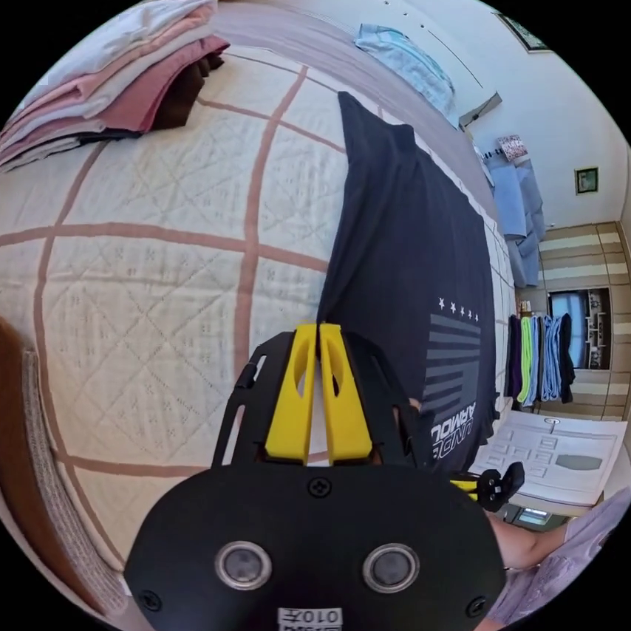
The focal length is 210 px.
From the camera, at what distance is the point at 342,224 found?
254 millimetres

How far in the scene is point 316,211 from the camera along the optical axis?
0.238 m

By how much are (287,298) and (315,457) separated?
0.188 meters

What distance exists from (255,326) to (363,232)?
193mm

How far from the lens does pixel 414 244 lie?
0.332m

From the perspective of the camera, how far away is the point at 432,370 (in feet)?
1.101

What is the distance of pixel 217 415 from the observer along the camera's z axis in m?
0.168

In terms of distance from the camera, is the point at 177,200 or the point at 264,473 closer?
the point at 264,473

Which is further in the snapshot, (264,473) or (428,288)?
(428,288)

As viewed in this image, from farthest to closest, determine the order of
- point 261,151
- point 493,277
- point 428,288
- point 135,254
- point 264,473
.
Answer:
point 493,277
point 428,288
point 261,151
point 135,254
point 264,473

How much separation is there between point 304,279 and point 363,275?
87 mm

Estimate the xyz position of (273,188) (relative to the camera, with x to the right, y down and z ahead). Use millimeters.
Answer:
(-48, -148, 213)

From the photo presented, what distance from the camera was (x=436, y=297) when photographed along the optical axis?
1.168 ft

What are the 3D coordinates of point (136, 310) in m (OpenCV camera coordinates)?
(-0.155, -0.006, 0.139)

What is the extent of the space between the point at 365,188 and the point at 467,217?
0.510 meters

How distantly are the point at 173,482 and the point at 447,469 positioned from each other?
1.984ft

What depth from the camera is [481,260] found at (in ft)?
1.839

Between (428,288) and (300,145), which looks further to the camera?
(428,288)

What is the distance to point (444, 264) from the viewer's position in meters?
0.390

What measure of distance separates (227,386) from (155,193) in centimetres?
20.5

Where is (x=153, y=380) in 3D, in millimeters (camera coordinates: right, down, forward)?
(-143, 55, 143)

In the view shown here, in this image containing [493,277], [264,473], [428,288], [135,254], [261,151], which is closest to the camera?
[264,473]

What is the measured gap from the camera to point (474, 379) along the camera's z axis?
1.522 feet
